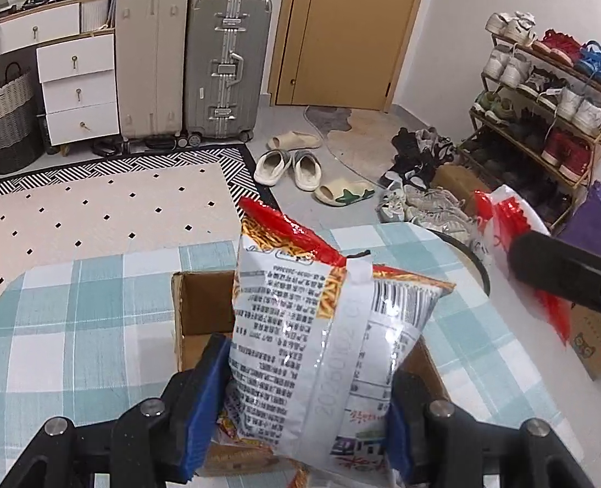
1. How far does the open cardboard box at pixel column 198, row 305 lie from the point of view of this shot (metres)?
about 0.299 m
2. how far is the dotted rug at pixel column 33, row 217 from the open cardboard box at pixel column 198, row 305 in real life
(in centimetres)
about 117.6 cm
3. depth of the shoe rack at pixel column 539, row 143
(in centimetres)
about 123.0 cm
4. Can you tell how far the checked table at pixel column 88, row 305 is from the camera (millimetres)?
about 348 mm
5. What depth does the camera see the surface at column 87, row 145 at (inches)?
about 54.0 in
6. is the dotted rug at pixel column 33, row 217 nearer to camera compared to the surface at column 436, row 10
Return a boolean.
true
